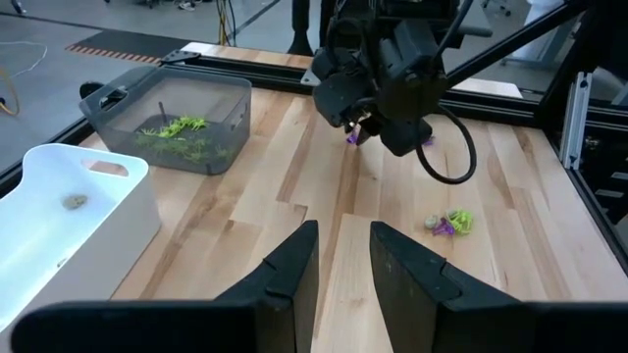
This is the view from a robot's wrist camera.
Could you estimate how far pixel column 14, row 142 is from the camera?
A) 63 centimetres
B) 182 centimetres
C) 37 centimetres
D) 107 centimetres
B) 182 centimetres

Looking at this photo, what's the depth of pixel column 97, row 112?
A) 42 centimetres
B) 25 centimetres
A) 42 centimetres

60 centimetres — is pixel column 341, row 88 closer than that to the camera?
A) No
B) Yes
B) Yes

